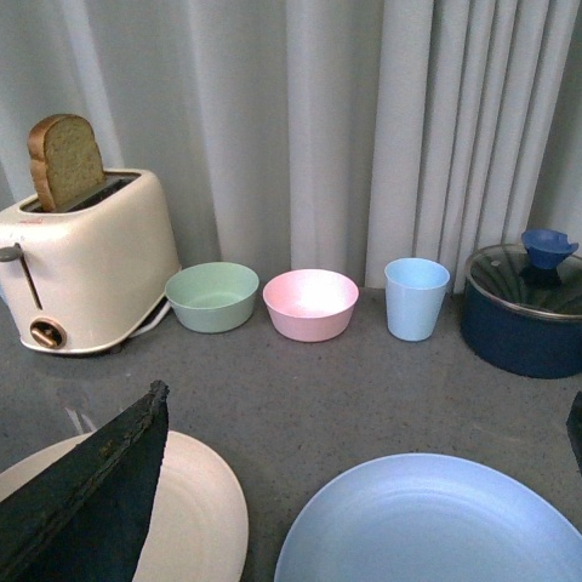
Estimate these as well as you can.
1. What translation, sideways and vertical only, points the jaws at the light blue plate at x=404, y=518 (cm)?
5.3 cm to the right, 26.5 cm down
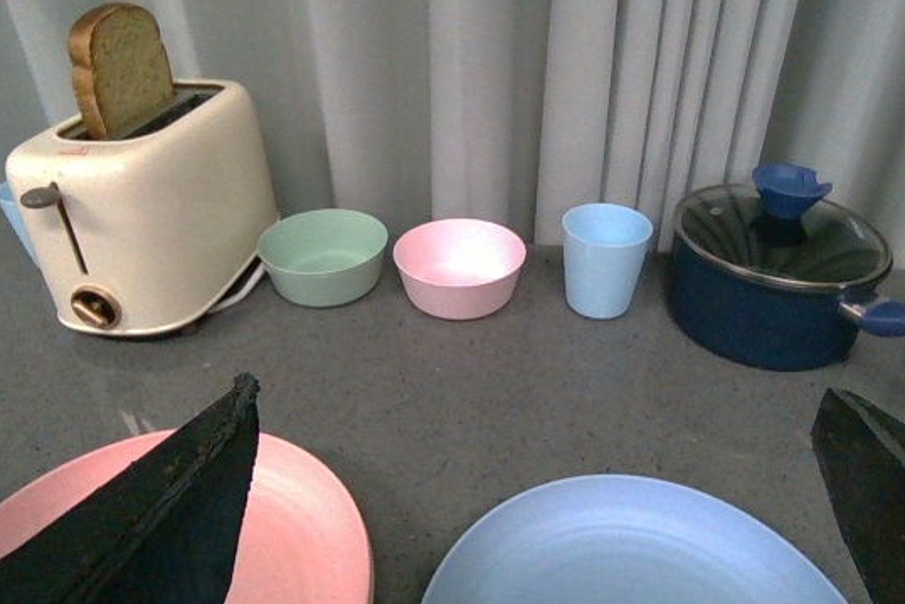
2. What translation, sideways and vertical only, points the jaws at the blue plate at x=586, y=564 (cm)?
5.3 cm to the right, 26.5 cm down
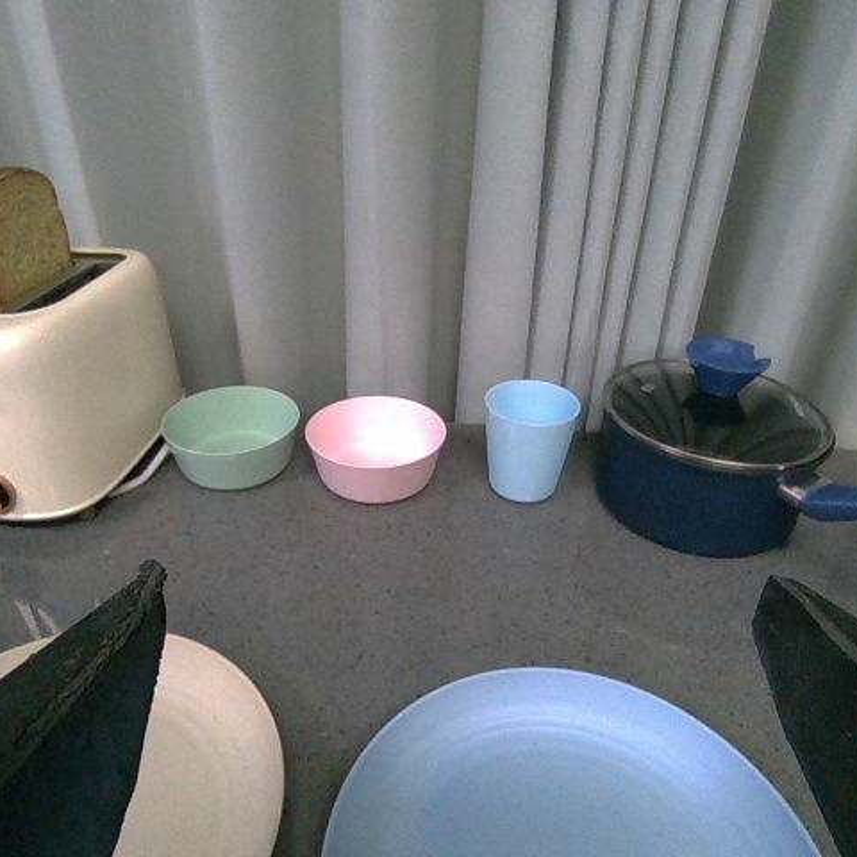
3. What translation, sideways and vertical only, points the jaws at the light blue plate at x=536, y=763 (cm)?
6.5 cm to the right, 26.6 cm down
